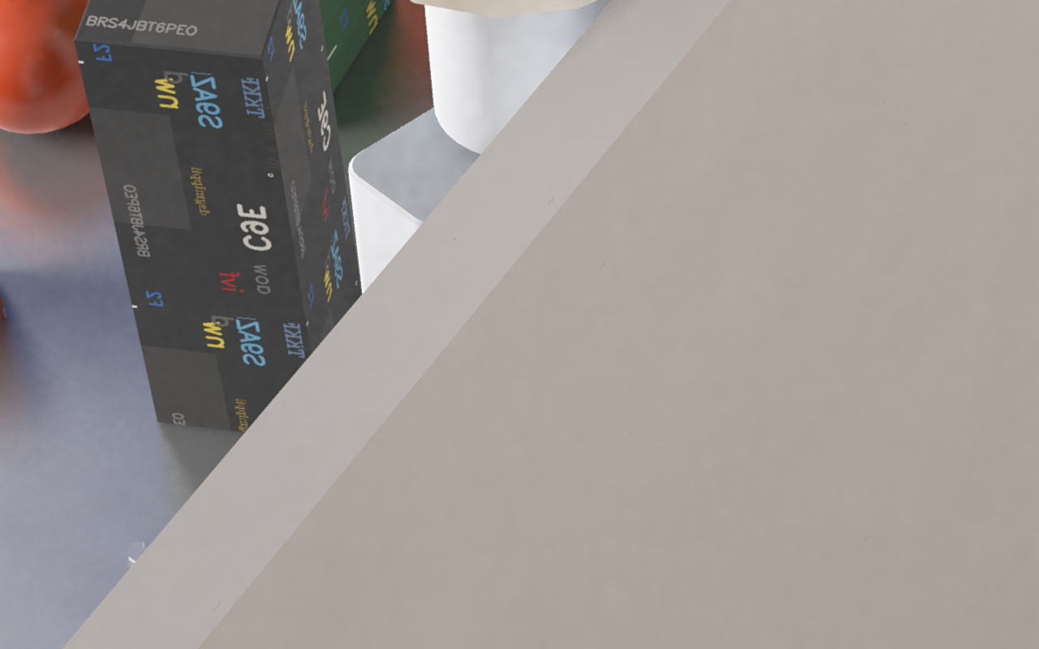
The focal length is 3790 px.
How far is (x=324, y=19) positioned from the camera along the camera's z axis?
4.936 ft

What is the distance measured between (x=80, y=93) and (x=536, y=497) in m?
0.79

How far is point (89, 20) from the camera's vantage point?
1.28 metres

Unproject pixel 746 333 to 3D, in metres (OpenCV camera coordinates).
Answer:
(0.049, 0.002, 0.810)

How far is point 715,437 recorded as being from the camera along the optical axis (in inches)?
32.23

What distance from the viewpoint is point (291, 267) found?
1.34 metres

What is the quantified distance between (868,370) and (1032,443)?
0.531ft

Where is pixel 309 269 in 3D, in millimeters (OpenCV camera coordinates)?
(-76, -20, 1363)

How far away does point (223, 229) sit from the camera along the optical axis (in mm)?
1334

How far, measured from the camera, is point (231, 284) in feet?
4.45

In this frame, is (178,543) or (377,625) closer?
(178,543)

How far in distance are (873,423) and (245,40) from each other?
0.41 metres

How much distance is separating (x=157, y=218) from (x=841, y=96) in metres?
0.57

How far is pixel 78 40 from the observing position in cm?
127.2

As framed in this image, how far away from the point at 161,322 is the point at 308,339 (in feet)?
0.18

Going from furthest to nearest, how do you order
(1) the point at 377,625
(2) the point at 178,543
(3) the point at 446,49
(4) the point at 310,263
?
(4) the point at 310,263, (3) the point at 446,49, (1) the point at 377,625, (2) the point at 178,543

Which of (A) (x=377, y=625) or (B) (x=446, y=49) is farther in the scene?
(B) (x=446, y=49)

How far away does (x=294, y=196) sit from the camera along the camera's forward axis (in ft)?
4.35

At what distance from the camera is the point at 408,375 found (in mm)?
674

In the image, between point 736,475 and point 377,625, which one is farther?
point 736,475

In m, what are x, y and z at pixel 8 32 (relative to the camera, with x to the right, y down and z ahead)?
(-0.201, -0.115, 1.487)

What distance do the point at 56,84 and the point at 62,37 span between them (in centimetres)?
1.9

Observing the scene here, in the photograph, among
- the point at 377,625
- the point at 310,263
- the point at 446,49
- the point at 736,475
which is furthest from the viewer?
the point at 310,263
